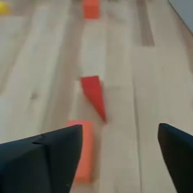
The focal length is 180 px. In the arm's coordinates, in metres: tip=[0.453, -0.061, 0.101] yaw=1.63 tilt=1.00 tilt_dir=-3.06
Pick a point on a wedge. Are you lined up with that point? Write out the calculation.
Wedge: pixel (93, 96)
Going straight down, the gripper lands at: (115, 178)
Offset right in the image ≈ -0.026 m
Offset up in the image ≈ 0.099 m
Image right, in the arm's axes = (cos(yaw), sin(yaw)) = (cos(1.63), sin(1.63)) = (-0.059, 0.998)
Image up, in the arm's axes = (-sin(yaw), cos(yaw)) = (-0.998, -0.059)
Move = offset right × image right + offset up × image up = -0.026 × (-0.059, 0.998) + 0.099 × (-0.998, -0.059) = (-0.097, -0.032) m
New position = tip + move = (0.453, -0.061) + (-0.097, -0.032) = (0.356, -0.093) m
Distance to move = √((-0.097)² + (-0.032)²) = 0.102 m
Lined up (within 0.02 m)? 0.102 ≥ 0.02, so no
